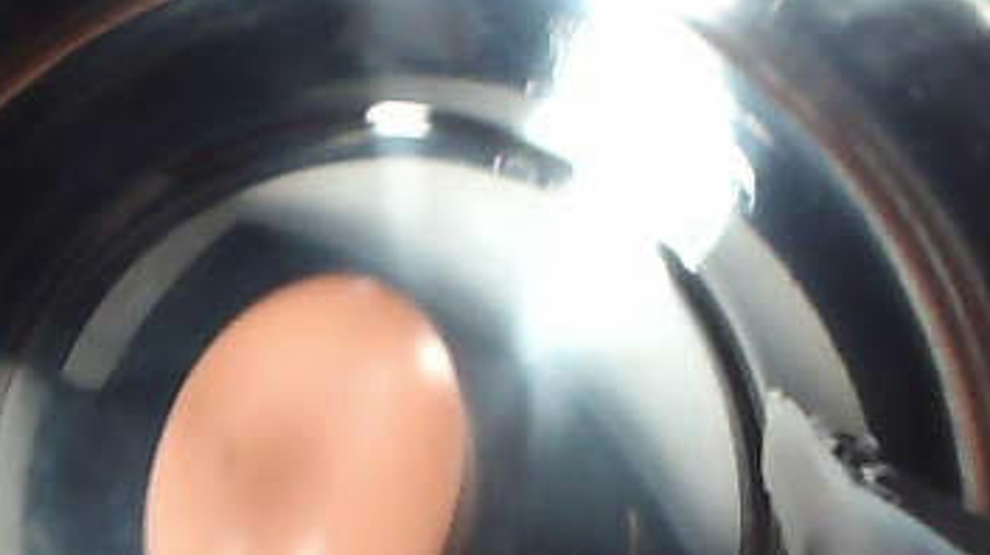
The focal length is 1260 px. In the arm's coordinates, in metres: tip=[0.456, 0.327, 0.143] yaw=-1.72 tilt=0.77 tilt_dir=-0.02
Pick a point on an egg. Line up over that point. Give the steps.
Egg: pixel (304, 486)
Where the gripper would land: (378, 512)
Gap right in the image ~ -0.011 m
Gap up in the image ~ 0.003 m
Image right, in the arm's axes = (cos(yaw), sin(yaw)) = (cos(-1.72), sin(-1.72)) = (-0.149, -0.989)
Image up, in the arm's axes = (-sin(yaw), cos(yaw)) = (0.989, -0.149)
Move = gap right * image right + gap up * image up = -0.011 * (-0.149, -0.989) + 0.003 * (0.989, -0.149) = (0.005, 0.010) m
Target = tip + move = (0.456, 0.327) + (0.005, 0.010) = (0.461, 0.337) m
Length of the move = sqrt(0.005**2 + 0.010**2) = 0.011 m
Lined up already (within 0.02 m)? 0.011 < 0.02, so yes
